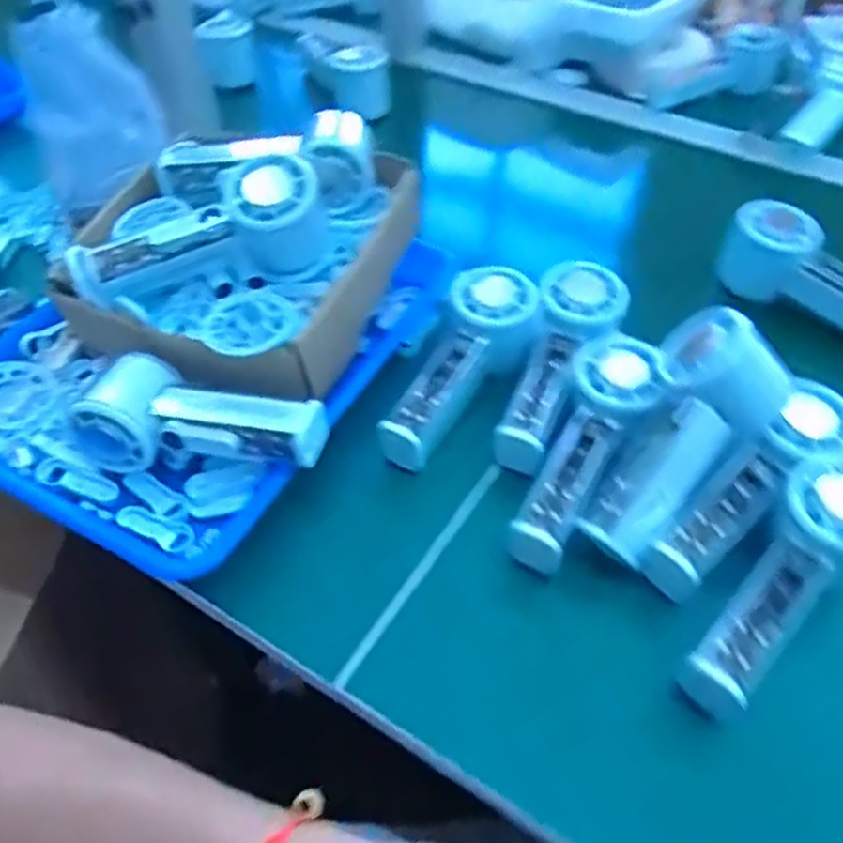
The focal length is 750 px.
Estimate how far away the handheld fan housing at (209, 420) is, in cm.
47.0
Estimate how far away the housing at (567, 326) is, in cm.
50.0
